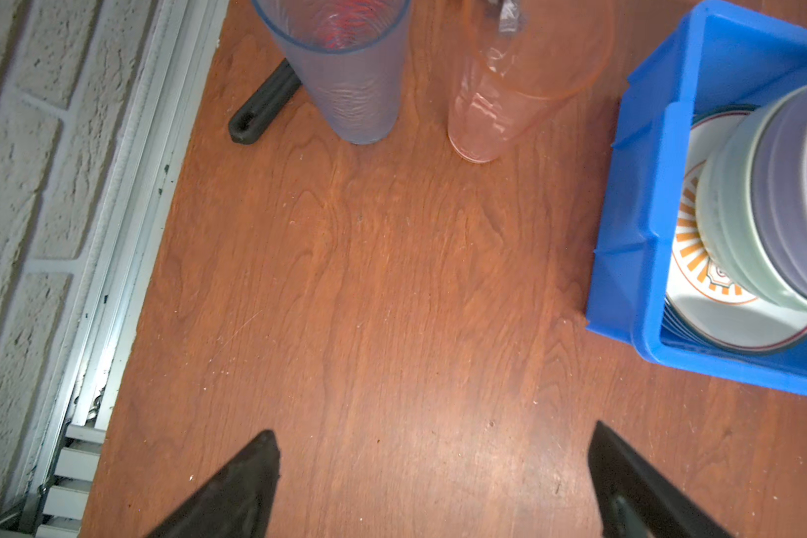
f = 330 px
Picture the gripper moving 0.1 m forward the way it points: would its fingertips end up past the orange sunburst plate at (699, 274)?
no

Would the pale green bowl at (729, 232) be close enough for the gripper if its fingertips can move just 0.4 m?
yes

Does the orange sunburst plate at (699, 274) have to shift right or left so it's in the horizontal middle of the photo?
left

